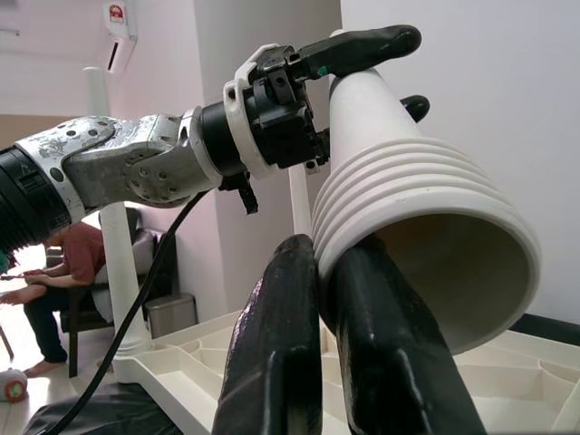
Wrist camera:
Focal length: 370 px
Operator: In this image, is the spot at pixel [168, 383] over 20 centimetres away from the camera? Return a boolean.
Robot: True
Operator: How far does the spot at pixel [245, 92] lie from the point of view of this shot? Reply in plain English.
Robot: Seen from the camera, the spot at pixel [245, 92] lies at a depth of 21.6 centimetres.
Operator: Distance from the spot at pixel [74, 138] to the spot at pixel [160, 162]? Reply in plain English.
Robot: The actual distance between the spot at pixel [160, 162] and the spot at pixel [74, 138] is close to 5.7 centimetres.
Operator: Is it the case that the spot at pixel [160, 162] lies farther from the camera than the spot at pixel [151, 409]? Return a boolean.
Robot: False
Operator: Work out how far the spot at pixel [479, 314] is from the camera's viewpoint. Reply in plain English.
Robot: Measured from the camera, the spot at pixel [479, 314] is 9.0 centimetres away.
Operator: What is the true 3D distance from the spot at pixel [168, 383] to the spot at pixel [479, 314]? Reply in plain English.
Robot: The direct distance between the spot at pixel [168, 383] and the spot at pixel [479, 314] works out to 44.2 centimetres.
Operator: What's the z-distance of the spot at pixel [74, 138] from the camera? Reply in plain English.
Robot: The spot at pixel [74, 138] lies at roughly 22.5 centimetres from the camera.
